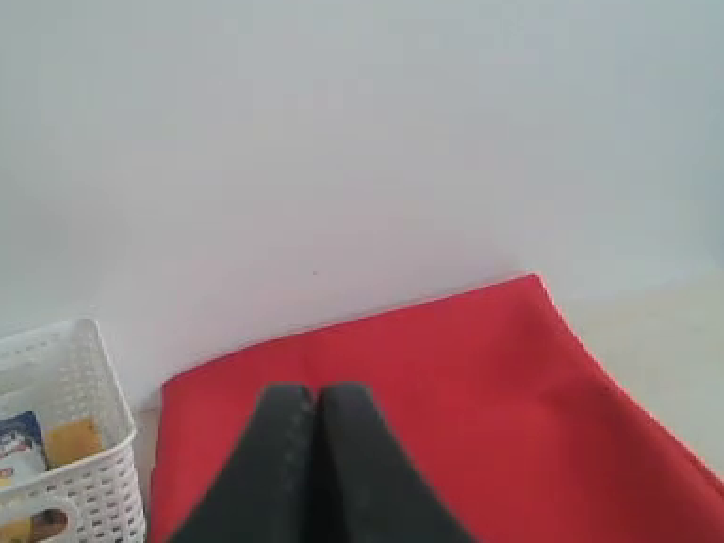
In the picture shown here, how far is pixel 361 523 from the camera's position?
0.086 metres

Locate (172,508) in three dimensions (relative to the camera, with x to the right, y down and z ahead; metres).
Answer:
(-0.114, 0.141, 0.566)

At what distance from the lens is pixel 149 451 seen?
2.155 feet

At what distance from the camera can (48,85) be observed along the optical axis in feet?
2.010

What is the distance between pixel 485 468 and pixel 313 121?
0.264 metres

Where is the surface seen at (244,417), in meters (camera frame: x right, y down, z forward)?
(-0.083, 0.102, 0.657)

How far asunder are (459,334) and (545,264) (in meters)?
0.104

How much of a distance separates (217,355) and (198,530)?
25.59 inches

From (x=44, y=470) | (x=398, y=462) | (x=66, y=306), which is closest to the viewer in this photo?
(x=398, y=462)

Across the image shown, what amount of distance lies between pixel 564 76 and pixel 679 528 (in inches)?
13.06

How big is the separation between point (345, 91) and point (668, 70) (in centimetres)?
24.5

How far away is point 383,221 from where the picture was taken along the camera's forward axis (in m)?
0.707

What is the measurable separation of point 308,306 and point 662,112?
0.308 m

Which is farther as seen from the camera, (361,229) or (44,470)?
(361,229)

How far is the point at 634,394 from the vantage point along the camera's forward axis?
631 millimetres

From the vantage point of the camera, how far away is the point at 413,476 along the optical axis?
95 millimetres

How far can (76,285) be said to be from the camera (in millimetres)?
677

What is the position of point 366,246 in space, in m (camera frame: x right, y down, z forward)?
(0.004, -0.020, 0.713)

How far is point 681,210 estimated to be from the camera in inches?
29.77

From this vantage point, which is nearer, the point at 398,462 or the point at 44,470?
the point at 398,462

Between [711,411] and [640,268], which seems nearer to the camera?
[711,411]

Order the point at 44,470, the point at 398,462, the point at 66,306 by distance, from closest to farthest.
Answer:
the point at 398,462 < the point at 44,470 < the point at 66,306

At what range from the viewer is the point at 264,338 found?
728 millimetres
